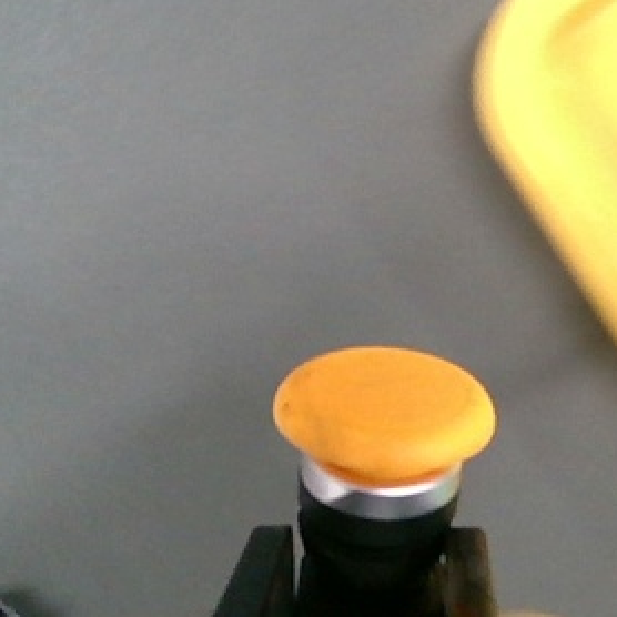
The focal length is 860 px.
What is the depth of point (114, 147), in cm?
27.3
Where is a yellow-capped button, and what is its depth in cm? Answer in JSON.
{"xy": [382, 416], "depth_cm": 14.7}
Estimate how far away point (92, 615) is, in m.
0.343
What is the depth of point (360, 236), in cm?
28.8
